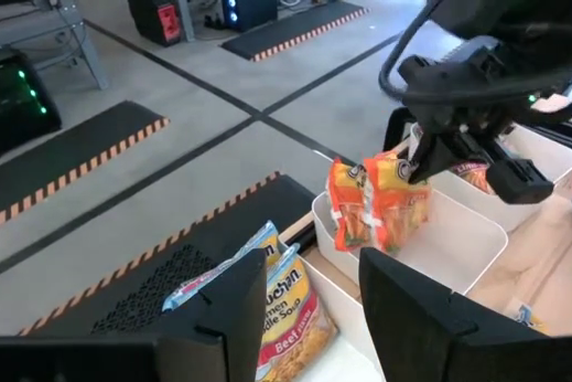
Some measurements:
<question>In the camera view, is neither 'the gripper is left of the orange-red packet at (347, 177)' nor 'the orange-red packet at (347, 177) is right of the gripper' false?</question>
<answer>yes</answer>
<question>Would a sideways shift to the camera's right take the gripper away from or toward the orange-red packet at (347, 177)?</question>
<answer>toward</answer>
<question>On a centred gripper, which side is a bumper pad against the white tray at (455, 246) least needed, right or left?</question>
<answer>left</answer>
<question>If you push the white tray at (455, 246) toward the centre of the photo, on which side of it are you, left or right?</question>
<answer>right</answer>
